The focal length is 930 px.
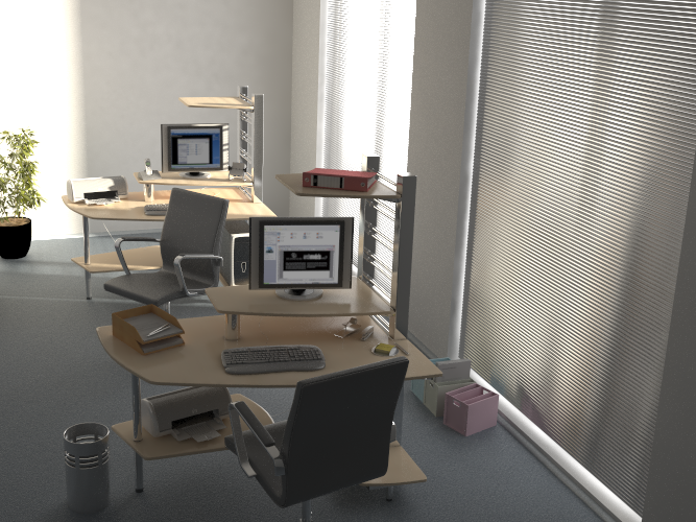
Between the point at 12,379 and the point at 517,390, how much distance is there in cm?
306

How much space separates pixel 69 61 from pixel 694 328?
20.1ft

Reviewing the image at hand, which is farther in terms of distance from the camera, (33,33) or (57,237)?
(57,237)

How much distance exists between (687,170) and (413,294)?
2836mm

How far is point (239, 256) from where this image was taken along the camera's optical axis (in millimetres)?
6932

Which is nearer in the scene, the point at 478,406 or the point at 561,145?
the point at 561,145

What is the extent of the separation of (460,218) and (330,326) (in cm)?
142

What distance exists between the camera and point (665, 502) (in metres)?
4.09

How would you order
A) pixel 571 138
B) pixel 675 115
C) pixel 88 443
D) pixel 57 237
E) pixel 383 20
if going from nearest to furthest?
1. pixel 675 115
2. pixel 88 443
3. pixel 571 138
4. pixel 383 20
5. pixel 57 237

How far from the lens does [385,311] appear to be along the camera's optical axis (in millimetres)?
4552

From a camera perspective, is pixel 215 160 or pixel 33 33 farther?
pixel 33 33

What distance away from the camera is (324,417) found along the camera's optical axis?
353cm

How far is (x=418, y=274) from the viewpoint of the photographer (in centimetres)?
638

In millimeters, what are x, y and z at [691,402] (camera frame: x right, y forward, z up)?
(1420, 3883, -584)

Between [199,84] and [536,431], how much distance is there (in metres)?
4.89

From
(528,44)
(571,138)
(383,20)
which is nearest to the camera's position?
(571,138)

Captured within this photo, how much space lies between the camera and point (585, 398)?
15.5ft

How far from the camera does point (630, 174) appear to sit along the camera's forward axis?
4240mm

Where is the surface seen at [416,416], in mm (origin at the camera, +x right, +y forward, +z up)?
(401, 5438, -904)

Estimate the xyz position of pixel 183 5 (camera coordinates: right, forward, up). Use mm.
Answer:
(-1493, 8290, 2310)

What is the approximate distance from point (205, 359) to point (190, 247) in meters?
1.82

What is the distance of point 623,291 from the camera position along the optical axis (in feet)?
14.3

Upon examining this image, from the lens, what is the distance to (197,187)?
29.0 feet
